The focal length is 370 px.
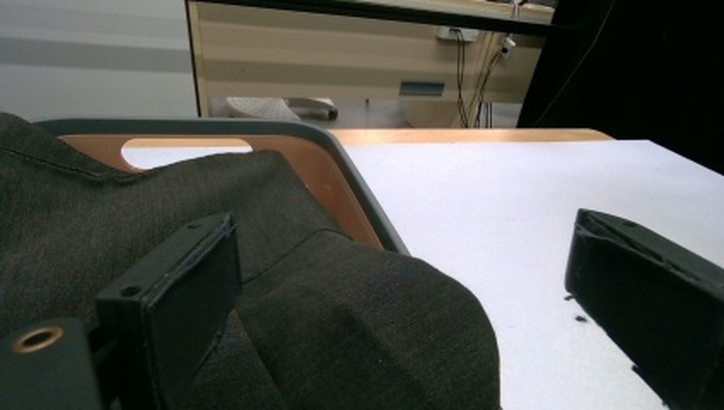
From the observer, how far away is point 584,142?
0.585m

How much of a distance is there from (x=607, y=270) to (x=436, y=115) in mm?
1982

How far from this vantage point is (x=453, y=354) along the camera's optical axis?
9.6cm

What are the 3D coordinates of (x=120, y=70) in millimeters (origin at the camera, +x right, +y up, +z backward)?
(-776, 431, -1178)

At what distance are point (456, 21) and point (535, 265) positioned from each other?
1.035 m

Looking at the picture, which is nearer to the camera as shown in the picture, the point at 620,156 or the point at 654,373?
the point at 654,373

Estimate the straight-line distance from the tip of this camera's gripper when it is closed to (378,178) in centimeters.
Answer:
28.9

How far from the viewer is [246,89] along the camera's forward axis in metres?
1.386

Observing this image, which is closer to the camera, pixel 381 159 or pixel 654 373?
pixel 654 373

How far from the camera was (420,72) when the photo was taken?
1.564m

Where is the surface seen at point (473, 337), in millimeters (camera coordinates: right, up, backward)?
(30, -36, -100)

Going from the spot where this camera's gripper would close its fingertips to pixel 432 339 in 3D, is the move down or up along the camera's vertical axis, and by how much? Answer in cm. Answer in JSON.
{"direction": "down", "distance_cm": 2.8}

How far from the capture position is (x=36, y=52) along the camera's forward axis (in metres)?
1.086

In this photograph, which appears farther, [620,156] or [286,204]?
[620,156]

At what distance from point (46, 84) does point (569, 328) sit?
4.907ft

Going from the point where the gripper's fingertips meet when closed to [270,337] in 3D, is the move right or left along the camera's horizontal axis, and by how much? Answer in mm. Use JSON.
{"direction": "left", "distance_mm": 36}

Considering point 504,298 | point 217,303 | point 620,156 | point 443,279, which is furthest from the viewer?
point 620,156

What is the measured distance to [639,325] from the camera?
76 mm

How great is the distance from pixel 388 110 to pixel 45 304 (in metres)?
2.435

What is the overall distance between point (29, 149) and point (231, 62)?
1.267m

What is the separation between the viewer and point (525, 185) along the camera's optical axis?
43.2cm

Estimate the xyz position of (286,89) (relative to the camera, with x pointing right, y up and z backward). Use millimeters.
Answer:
(-296, 447, -1432)

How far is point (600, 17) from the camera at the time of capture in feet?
4.125

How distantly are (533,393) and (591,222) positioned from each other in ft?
0.544

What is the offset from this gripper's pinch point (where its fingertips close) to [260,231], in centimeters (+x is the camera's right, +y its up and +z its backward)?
(-6.2, -0.6, -7.6)

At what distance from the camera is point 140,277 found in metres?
0.065

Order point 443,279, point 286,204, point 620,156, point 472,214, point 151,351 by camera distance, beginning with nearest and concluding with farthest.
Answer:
point 151,351 → point 443,279 → point 286,204 → point 472,214 → point 620,156
